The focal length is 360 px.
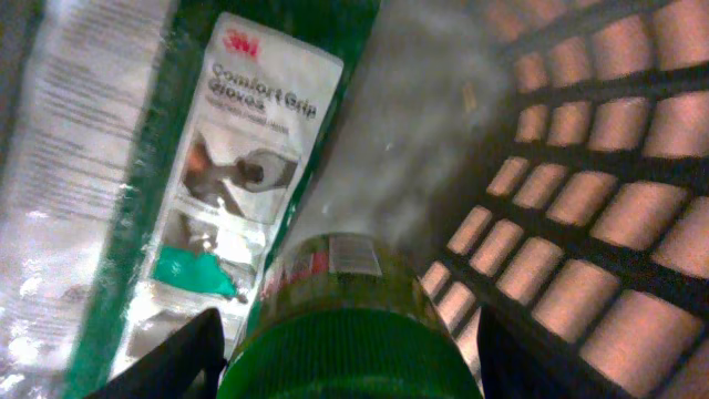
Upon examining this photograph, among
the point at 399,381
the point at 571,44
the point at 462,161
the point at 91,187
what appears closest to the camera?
the point at 399,381

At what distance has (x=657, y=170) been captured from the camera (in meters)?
0.11

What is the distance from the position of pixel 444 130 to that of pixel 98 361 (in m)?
0.21

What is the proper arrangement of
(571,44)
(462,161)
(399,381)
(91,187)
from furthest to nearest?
(462,161) > (91,187) > (571,44) > (399,381)

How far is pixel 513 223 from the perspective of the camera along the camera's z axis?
0.518 feet

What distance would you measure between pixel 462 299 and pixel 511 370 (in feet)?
0.31

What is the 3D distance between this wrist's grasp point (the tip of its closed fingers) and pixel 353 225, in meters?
0.11

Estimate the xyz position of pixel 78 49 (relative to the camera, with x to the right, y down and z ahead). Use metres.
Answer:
(-0.120, -0.065, 0.154)

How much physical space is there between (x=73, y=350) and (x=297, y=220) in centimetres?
12.8

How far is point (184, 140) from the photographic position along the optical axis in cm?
16.4

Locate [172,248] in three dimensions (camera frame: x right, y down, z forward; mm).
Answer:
(-89, 24, 173)

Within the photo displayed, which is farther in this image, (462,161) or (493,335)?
(462,161)

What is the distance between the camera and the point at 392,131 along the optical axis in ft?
0.62

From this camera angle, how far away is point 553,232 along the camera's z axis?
0.14m

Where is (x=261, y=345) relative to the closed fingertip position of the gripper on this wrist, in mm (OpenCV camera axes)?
(-19, -2, -18)

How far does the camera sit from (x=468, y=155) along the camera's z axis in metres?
0.20

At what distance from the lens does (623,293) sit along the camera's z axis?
106mm

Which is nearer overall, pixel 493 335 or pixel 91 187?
pixel 493 335

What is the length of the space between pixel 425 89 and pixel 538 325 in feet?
0.40

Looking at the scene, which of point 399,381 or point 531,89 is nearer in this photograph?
point 399,381

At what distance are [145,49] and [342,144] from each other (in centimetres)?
9.8

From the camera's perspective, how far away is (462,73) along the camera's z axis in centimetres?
18.4

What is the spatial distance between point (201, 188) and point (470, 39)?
5.88 inches

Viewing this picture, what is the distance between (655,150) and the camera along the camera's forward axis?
114mm

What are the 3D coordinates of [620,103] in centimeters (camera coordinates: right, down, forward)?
(9.5, -3.4, 12.7)

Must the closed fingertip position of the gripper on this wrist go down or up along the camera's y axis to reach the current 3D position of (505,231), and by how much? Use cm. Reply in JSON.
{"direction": "up", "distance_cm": 2.0}

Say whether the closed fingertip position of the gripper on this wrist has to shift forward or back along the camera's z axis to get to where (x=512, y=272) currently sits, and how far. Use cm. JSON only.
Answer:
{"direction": "forward", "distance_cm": 5.0}
